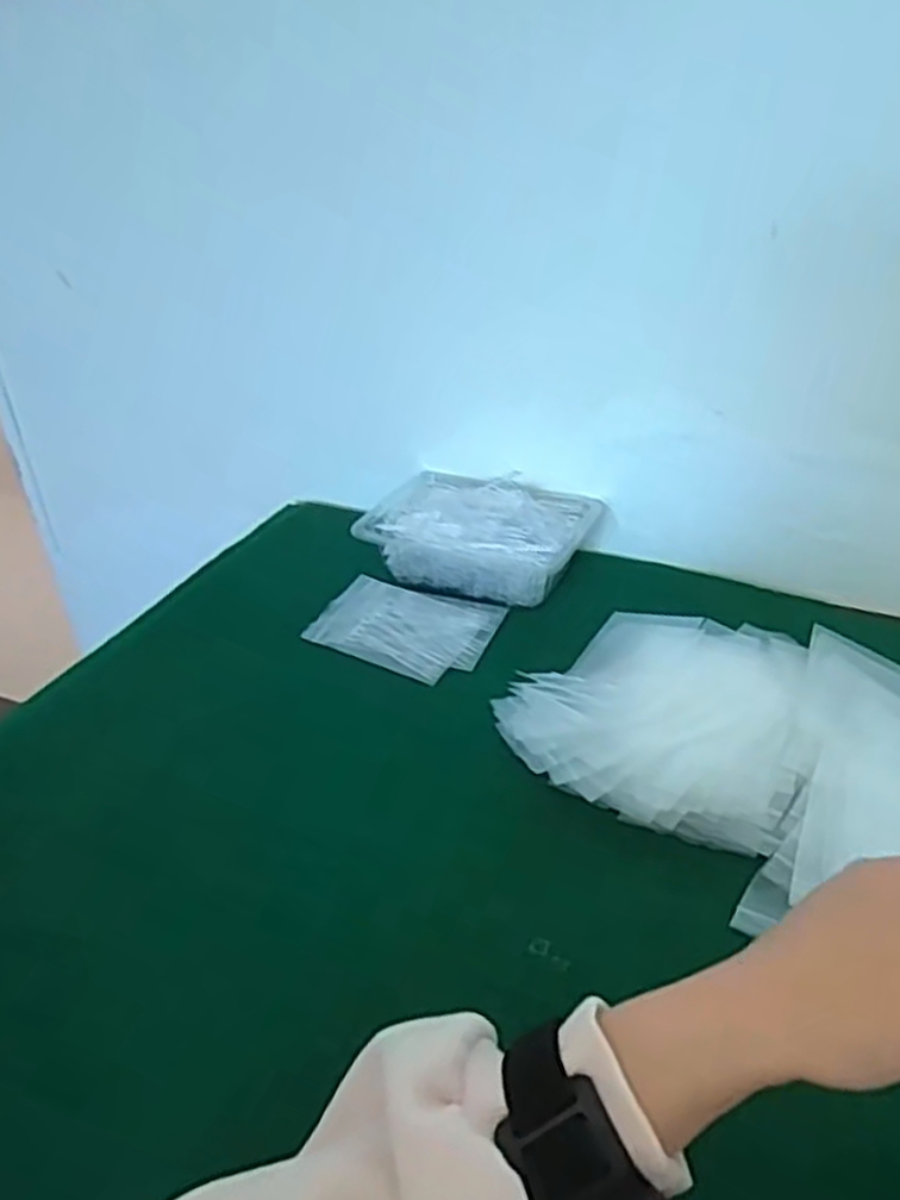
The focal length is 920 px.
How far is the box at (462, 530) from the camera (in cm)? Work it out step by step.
Edges: (359, 519), (571, 560)
Actual span ≈ 18.1 cm
Span in pixels = sqrt((571 - 359)^2 + (560 - 519)^2) = 216 px
Distance from the camera = focal length * actual span / span in pixels = 920 * 18.1 / 216 = 77.1 cm
